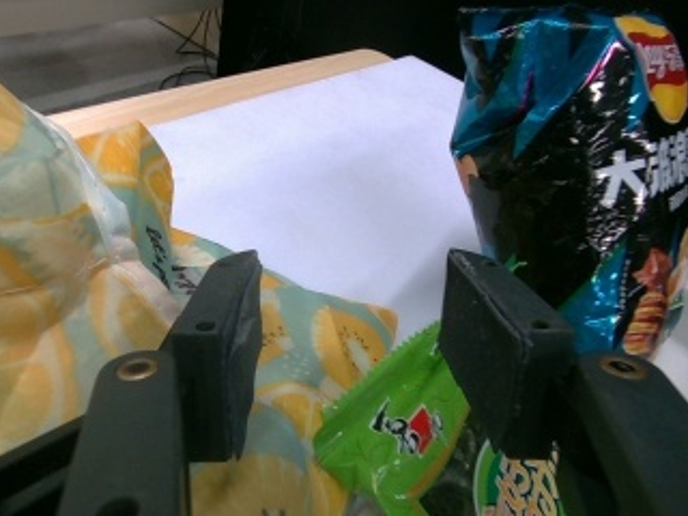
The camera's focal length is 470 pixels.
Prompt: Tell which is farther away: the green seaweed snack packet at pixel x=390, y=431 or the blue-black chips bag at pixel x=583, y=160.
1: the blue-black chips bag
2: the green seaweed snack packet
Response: 1: the blue-black chips bag

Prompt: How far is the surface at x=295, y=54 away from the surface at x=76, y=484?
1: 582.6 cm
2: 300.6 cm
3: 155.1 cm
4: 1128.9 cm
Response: 3: 155.1 cm

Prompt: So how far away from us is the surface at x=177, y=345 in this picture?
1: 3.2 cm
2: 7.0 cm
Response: 2: 7.0 cm

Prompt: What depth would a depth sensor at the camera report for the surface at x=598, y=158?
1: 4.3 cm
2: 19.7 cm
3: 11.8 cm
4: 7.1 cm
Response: 2: 19.7 cm

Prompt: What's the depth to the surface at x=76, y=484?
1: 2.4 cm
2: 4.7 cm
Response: 2: 4.7 cm

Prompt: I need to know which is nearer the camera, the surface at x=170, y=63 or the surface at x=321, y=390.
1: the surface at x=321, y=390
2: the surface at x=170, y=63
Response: 1: the surface at x=321, y=390

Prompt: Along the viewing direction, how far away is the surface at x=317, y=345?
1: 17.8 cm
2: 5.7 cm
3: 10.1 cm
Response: 1: 17.8 cm

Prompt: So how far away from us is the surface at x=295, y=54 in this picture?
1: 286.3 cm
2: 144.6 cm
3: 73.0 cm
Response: 2: 144.6 cm

